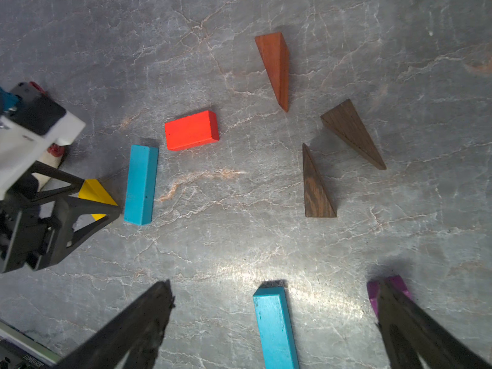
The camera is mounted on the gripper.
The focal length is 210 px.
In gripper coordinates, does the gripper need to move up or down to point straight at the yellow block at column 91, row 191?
down
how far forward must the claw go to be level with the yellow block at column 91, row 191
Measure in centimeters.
roughly 17.5 cm
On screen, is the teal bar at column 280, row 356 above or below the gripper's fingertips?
below
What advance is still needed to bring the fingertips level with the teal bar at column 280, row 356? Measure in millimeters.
roughly 46 mm
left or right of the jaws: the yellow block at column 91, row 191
left
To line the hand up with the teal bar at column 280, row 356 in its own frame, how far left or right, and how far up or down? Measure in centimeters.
0.9 cm to the right; 14.5 cm down
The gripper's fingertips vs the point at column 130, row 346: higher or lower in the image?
higher
